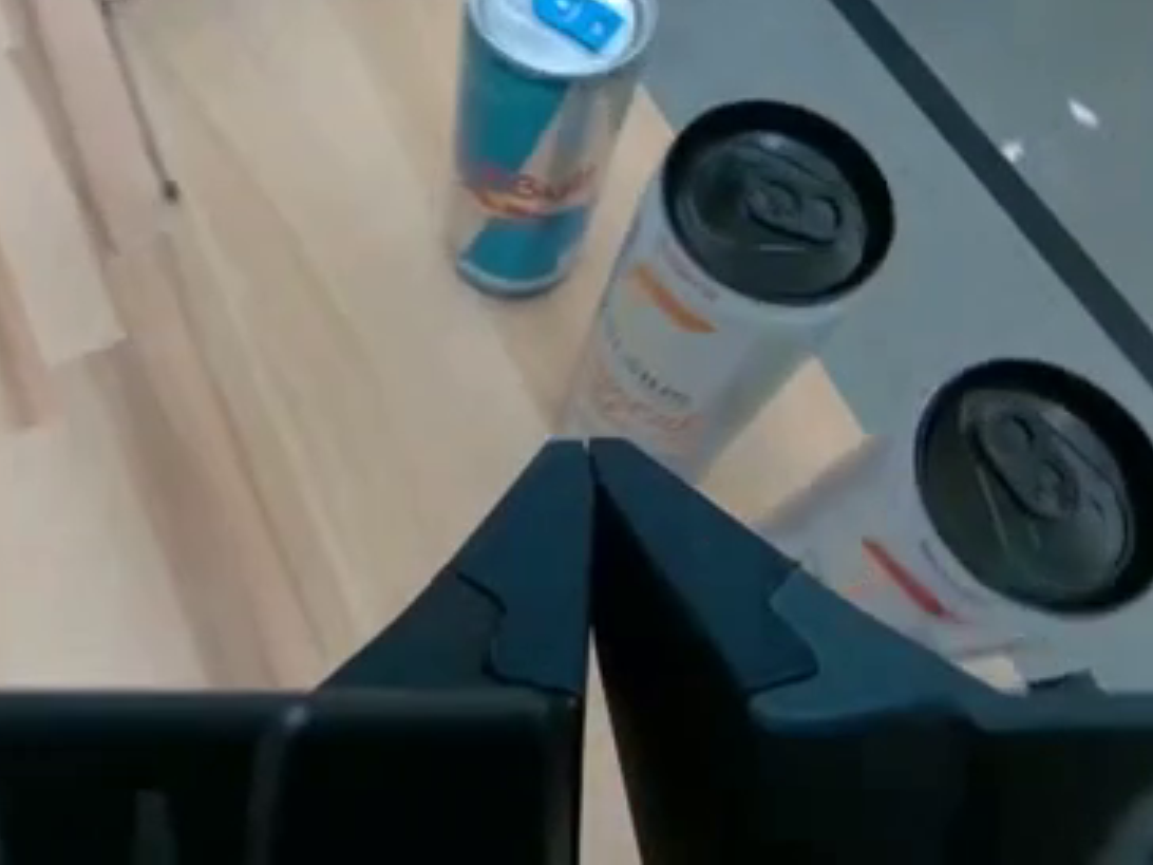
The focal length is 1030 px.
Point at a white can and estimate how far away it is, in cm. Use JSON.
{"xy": [764, 220], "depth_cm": 23.5}
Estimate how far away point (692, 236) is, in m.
0.23
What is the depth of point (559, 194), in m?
0.33
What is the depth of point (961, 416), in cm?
21.3
